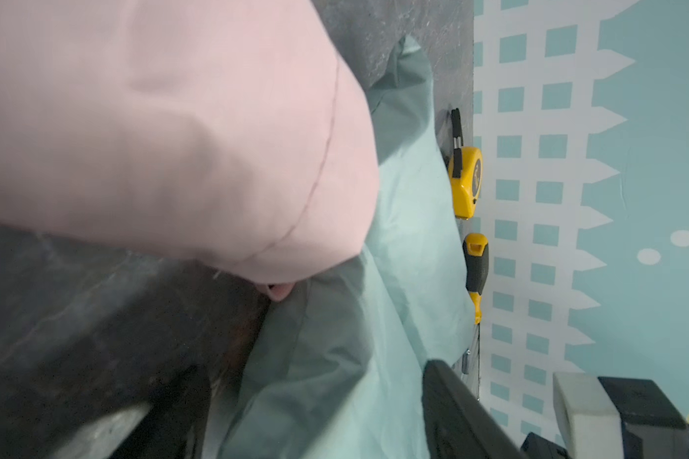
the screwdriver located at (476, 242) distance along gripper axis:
26.6 cm
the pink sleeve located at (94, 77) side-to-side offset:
2.3 cm left
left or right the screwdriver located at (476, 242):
right
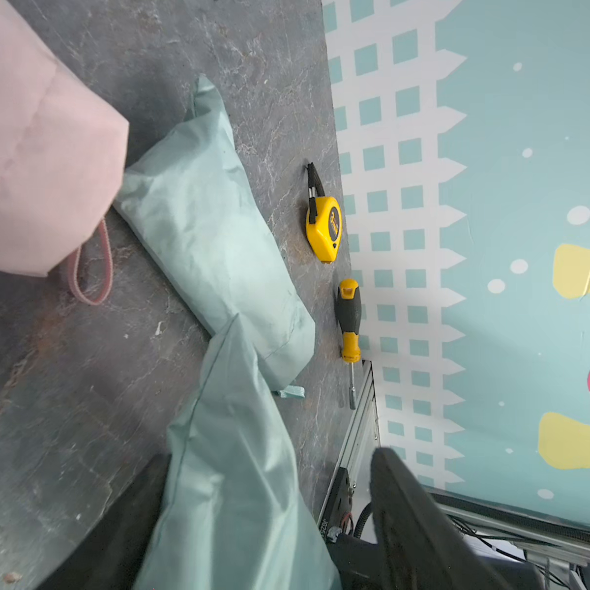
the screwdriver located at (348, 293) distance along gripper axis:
31.6 cm
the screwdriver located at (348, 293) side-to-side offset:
10.3 cm right
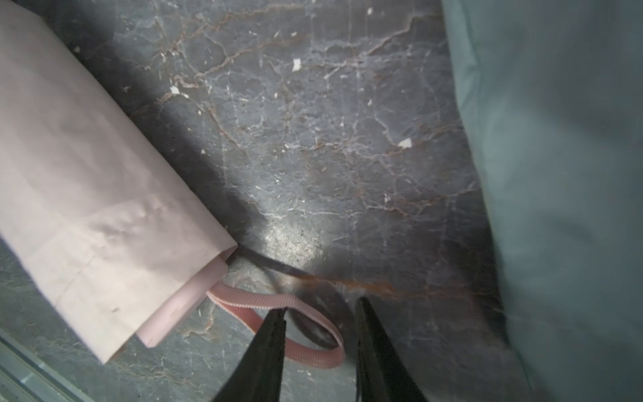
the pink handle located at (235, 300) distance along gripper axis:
0.6 cm
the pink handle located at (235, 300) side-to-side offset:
3.6 cm left
